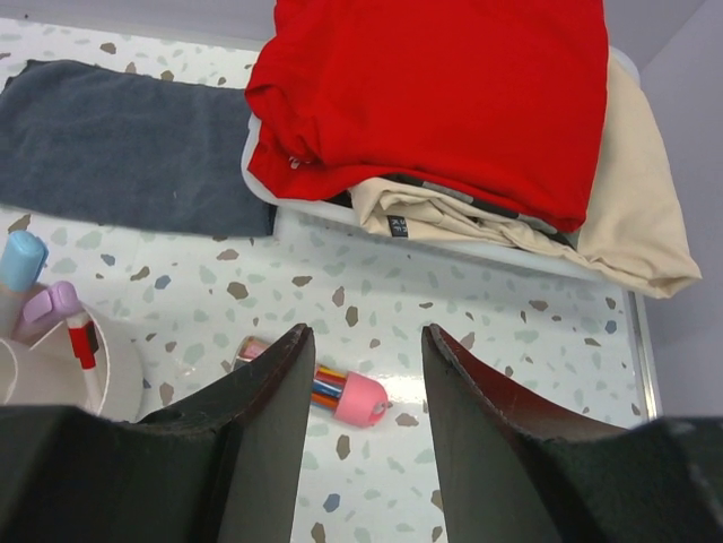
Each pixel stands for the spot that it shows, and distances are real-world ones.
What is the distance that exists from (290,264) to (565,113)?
27.6cm

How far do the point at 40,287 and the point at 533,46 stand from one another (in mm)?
421

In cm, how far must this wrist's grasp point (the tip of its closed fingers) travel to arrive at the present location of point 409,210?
20.4

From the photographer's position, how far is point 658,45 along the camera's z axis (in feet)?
1.737

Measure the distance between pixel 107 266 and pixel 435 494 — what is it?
36.7 cm

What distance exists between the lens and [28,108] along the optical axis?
44.8 cm

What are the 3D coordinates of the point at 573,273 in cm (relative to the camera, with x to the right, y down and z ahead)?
(16.4, -0.4, 35.8)

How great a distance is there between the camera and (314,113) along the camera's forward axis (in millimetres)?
363

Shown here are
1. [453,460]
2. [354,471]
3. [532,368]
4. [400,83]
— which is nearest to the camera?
[453,460]

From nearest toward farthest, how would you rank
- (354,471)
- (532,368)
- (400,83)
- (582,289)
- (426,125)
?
(426,125)
(400,83)
(354,471)
(532,368)
(582,289)

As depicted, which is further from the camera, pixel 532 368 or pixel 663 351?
pixel 663 351

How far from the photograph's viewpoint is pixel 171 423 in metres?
0.067

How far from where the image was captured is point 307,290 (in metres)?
0.435

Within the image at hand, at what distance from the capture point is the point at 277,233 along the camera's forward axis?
450 millimetres

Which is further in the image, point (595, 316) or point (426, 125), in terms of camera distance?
point (595, 316)

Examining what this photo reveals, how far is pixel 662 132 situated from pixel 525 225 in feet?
1.015

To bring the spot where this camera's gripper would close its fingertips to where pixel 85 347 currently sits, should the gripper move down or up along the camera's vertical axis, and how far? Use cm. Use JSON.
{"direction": "down", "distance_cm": 3.1}

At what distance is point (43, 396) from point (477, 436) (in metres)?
0.328

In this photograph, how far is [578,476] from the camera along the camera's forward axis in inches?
1.77

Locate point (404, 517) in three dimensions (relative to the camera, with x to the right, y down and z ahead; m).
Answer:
(0.030, 0.204, 0.377)

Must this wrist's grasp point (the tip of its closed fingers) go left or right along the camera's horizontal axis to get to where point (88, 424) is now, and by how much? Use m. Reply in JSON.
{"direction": "left", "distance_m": 0.023}

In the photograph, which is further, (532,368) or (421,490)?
(532,368)

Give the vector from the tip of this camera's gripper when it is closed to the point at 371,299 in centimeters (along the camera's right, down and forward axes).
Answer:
(0.2, 0.3, 29.0)

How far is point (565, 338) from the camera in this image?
45.1 cm

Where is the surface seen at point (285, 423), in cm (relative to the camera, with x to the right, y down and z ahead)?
(-2.0, 3.3, 10.2)

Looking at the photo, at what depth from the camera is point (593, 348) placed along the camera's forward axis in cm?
45.1

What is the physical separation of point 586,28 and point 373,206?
247 mm
